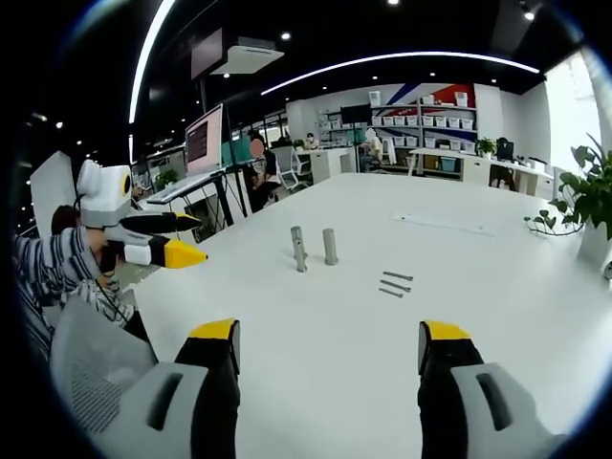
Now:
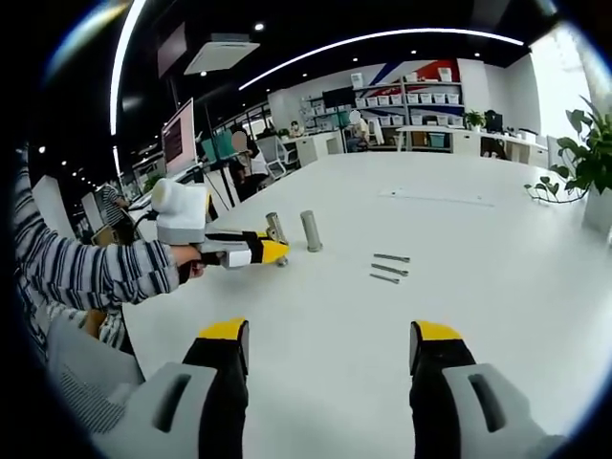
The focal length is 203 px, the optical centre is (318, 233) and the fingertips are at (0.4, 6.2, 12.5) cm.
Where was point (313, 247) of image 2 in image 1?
[330, 260]
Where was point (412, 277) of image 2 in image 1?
[415, 293]
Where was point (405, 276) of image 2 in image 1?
[409, 292]
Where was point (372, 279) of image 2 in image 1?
[380, 293]
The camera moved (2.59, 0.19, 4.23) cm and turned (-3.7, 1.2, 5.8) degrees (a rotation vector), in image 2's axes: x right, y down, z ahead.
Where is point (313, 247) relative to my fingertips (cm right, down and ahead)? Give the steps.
In image 1: (330, 260)
Lens distortion: small
Corrected for the turn = (330, 260) rotated by (3.7, -1.2, -5.8) degrees = (328, 246)
Shift in x = 328 - 313 = 15 px
Pixels from centre = 328 - 318 = 10 px
Depth = (focal length * move right - pixels from centre * move ahead) / shift = (203 * 2.59 - 10 * 4.23) / 15 = (525.77 - 42.3) / 15 = 483.47 / 15 = 32.2 cm
Right of the camera = (x - centre x) * depth / focal length = (313 - 318) * 32.2 / 203 = -0.8 cm
Down from the camera = (y - centre y) * depth / focal length = (247 - 233) * 32.2 / 203 = 2.2 cm
Offset = (right, down, depth) - fingertips = (-0.8, 2.2, 32.2) - (0.4, 6.2, 12.5) = (-1.2, -4.0, 19.7) cm
Would closing now pinch that exact spot? no
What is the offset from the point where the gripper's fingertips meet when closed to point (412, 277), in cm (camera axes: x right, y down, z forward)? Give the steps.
In image 1: (415, 293)
Lens distortion: too large to triangulate
Depth by eye ≈ 23.4 cm
Right of the camera ≈ 12.0 cm
Down from the camera ≈ 5.6 cm
Offset = (right, down, depth) - fingertips = (12.0, 5.6, 23.4) - (0.4, 6.2, 12.5) = (11.6, -0.6, 10.9) cm
Would closing now pinch that exact spot? no
